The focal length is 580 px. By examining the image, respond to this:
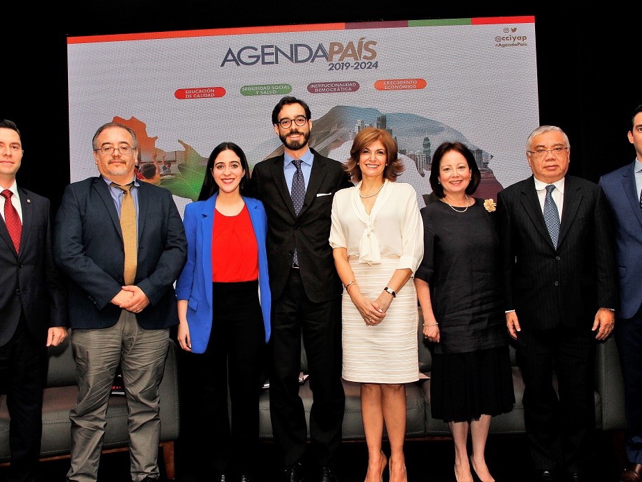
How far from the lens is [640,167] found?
10.1ft

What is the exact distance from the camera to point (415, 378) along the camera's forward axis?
288 cm

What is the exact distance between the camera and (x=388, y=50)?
16.0 ft

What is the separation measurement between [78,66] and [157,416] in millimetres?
3366

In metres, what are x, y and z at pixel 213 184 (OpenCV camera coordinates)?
(-0.58, -0.30, 3.17)

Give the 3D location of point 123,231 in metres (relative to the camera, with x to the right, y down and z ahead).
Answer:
(-1.00, -0.05, 2.96)

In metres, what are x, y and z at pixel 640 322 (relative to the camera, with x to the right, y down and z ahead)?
(1.62, 0.41, 2.96)

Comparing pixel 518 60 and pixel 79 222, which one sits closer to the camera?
pixel 79 222

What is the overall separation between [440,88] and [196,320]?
3.00 metres

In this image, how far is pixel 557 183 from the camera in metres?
3.02

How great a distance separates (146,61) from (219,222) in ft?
8.47

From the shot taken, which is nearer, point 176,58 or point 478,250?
point 478,250

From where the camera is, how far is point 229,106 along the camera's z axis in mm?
4986

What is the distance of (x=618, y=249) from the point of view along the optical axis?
3044 millimetres

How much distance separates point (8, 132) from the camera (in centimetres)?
295

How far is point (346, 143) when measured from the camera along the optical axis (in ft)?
16.4

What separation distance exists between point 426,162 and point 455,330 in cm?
235

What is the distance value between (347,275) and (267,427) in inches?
40.7

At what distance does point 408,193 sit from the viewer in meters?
2.95

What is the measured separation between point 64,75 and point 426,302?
3865 mm

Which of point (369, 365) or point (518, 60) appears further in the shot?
point (518, 60)
